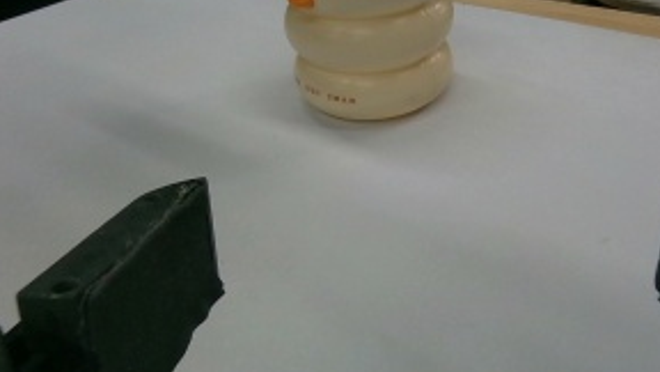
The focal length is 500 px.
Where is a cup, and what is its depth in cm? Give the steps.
Location: (367, 19)
Opposite edges: (284, 28), (452, 7)
Apparent size = √((452 - 284)² + (28 - 7)²) = 169 px
Real size ≈ 9.8 cm
Distance from the camera = focal length × real size / apparent size = 500 × 9.8 / 169 = 29.0 cm
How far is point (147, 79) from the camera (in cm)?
37.6
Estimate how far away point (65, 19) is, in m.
0.497
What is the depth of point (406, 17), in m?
0.270
